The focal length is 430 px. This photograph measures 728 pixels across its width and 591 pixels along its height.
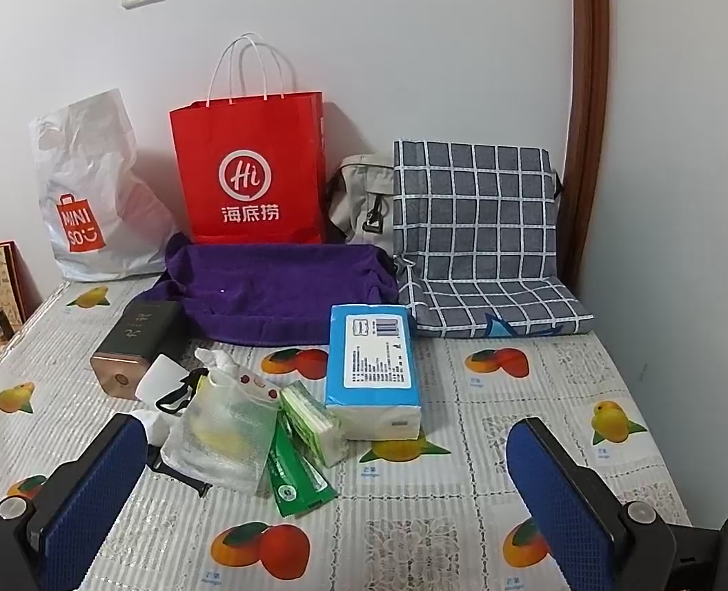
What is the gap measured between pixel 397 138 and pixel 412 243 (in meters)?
0.237

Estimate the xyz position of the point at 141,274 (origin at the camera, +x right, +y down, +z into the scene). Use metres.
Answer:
(-0.391, -0.037, 0.678)

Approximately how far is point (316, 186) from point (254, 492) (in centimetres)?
46.9

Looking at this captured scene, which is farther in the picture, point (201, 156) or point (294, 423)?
point (201, 156)

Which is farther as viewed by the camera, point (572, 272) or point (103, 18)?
point (572, 272)

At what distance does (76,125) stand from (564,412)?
75.8 centimetres

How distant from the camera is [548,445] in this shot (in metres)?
0.093

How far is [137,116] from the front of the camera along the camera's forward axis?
67.4 cm

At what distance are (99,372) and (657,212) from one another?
0.813 m

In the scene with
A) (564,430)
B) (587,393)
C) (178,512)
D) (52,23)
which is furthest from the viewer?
(52,23)

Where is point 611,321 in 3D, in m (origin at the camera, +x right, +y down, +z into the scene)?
(0.465, 0.048, 0.701)

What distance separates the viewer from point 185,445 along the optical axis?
0.336 m

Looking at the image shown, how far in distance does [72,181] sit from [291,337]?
0.427m

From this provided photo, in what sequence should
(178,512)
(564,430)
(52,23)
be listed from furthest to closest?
(52,23) → (564,430) → (178,512)

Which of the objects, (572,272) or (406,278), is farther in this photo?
(572,272)

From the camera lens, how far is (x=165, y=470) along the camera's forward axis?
0.359m

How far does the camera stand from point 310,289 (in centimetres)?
63.4

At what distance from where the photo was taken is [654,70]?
18.96 inches

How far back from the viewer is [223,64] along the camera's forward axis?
642 mm

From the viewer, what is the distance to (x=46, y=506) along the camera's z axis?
6.0 cm

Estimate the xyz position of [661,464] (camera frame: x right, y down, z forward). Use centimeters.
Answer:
(33.3, 18.3, 35.7)

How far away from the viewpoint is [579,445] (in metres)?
0.393

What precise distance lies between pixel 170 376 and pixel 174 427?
7.4cm
